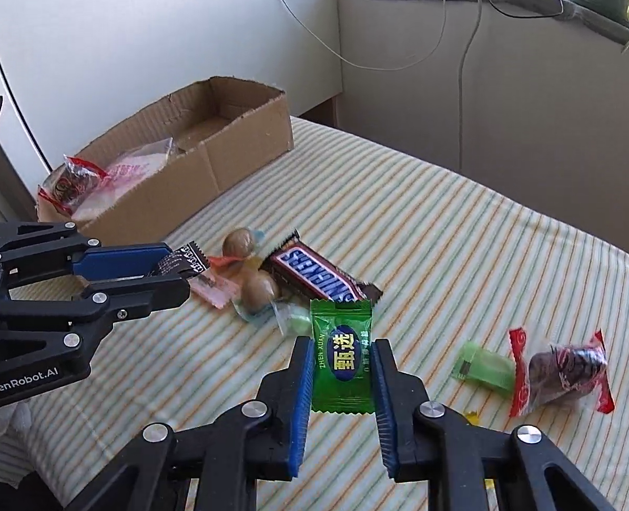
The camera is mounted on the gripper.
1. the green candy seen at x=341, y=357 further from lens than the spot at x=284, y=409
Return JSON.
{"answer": true}
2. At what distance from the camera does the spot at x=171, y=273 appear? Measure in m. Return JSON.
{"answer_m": 0.161}
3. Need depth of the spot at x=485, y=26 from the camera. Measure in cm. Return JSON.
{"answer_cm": 38.2}
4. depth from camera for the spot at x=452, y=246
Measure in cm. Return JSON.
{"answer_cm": 22.3}
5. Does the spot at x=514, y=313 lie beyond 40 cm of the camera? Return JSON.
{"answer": false}
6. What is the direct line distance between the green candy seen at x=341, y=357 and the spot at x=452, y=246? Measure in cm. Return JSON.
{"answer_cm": 14.9}
